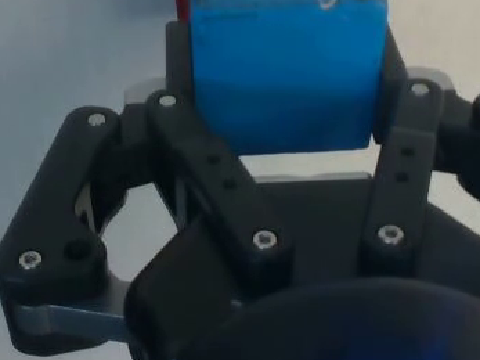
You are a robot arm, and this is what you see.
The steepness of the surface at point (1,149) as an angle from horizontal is 0 deg.
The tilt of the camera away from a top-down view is 40 deg.
